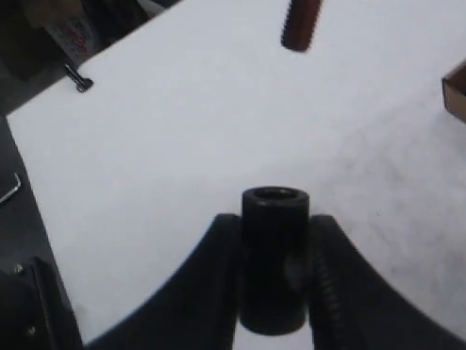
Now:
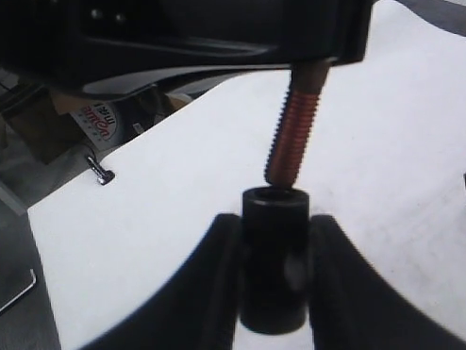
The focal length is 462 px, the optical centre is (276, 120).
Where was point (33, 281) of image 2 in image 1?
[18, 184]
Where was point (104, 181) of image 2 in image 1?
[82, 89]
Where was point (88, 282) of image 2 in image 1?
[72, 185]
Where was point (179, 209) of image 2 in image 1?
[161, 117]
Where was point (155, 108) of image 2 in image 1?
[130, 20]
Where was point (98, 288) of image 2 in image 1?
[83, 190]
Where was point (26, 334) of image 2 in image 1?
[14, 233]
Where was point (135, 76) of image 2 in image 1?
moved
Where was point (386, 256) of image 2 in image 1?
[362, 157]
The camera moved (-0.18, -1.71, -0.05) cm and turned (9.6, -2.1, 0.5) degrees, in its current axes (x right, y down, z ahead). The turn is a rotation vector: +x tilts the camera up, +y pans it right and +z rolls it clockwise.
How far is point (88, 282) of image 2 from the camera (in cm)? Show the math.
Match in image 1: (72, 185)
Lens distortion: small
Corrected for the turn = (72, 185) rotated by (-9.6, 2.1, -0.5) degrees = (85, 267)
Shift in y = 267 − 282 = -15 px
Pixels from centre = 267 − 120 = 147 px
Depth = (focal length × move down − pixels from centre × move ahead) ÷ shift = (462 × (-1.71) − 147 × (-0.05)) ÷ (-15) = (-790.02 − (-7.35)) ÷ (-15) = -782.67 ÷ (-15) = 52.2 cm
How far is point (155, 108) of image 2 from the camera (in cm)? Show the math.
Match in image 1: (130, 20)
Lens distortion: small
Corrected for the turn = (130, 20) rotated by (-9.6, 2.1, -0.5) degrees = (151, 101)
Shift in y = 101 − 108 = -7 px, too small to triangulate
Depth by eye ≈ 191.1 cm
